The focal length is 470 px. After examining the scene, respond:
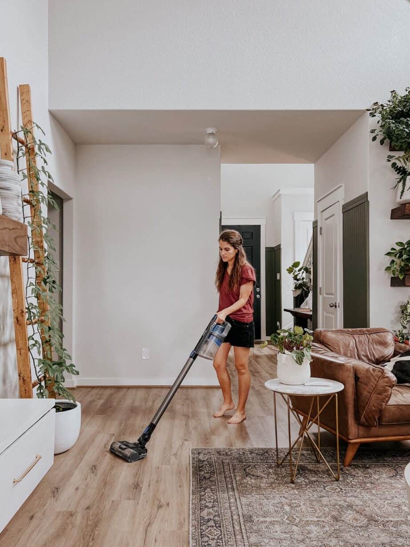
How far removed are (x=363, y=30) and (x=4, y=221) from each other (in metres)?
3.36

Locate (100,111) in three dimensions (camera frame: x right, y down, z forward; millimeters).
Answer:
(-866, -1345, 3897)

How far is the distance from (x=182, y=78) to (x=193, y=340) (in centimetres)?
249

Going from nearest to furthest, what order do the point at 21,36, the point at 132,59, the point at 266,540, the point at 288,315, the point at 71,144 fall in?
the point at 266,540, the point at 21,36, the point at 132,59, the point at 71,144, the point at 288,315

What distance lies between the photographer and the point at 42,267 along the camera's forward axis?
314 cm

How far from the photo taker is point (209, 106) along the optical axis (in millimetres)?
3881

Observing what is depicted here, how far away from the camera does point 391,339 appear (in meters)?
3.37

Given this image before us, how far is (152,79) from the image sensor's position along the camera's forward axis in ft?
12.7

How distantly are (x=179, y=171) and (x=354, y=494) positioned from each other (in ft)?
11.4

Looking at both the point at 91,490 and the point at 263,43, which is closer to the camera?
the point at 91,490

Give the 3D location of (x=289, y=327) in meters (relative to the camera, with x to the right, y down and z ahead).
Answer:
(1.44, 0.92, 8.03)

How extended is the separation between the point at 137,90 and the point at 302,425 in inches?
114

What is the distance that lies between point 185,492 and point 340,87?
3298mm

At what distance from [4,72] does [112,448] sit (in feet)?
7.55

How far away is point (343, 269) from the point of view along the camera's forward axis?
14.7ft

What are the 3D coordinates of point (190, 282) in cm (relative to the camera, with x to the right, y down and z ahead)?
(-14, 10, 485)

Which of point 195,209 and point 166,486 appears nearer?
point 166,486

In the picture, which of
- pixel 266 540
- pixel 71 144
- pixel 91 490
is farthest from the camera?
pixel 71 144

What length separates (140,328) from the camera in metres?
4.85

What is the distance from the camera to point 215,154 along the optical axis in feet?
16.0

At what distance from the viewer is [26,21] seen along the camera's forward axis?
3317 mm

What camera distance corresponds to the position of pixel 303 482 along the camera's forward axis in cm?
245

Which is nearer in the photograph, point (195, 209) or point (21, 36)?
point (21, 36)
